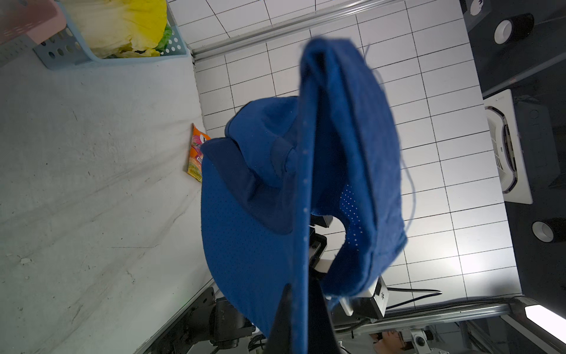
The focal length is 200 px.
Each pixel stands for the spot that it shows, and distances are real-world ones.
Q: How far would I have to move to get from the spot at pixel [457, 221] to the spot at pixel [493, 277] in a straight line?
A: Close to 20.1 cm.
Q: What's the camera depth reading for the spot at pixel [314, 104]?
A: Looks like 6.1 cm.
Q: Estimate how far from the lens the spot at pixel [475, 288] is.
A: About 65.1 cm from the camera.
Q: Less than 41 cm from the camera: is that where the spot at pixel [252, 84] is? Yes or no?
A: No.
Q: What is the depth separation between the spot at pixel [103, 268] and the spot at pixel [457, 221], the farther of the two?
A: Something like 34.5 cm.
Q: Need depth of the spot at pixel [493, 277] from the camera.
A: About 64.7 cm.
